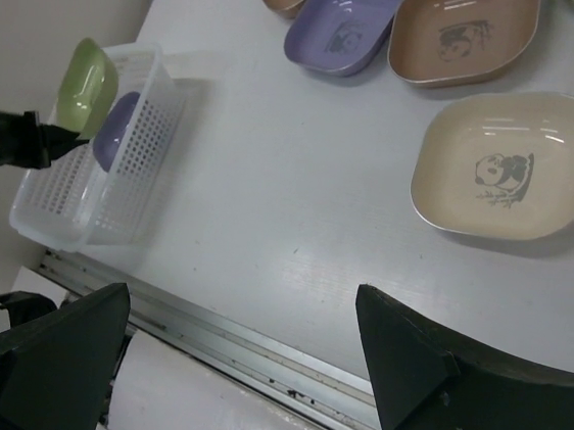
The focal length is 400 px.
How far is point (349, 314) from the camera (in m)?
0.432
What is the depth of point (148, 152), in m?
0.639
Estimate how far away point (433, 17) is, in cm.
47.4
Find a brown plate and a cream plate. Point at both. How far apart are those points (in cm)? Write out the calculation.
Brown plate: pixel (445, 41), depth ≈ 45.9 cm
Cream plate: pixel (493, 176), depth ≈ 39.2 cm
Offset across the image ≈ 16.8 cm
Depth offset = 45.9 - 39.2 = 6.7 cm
Total distance = √(offset across the image² + depth offset²) = √(16.8² + 6.7²) = 18.1 cm
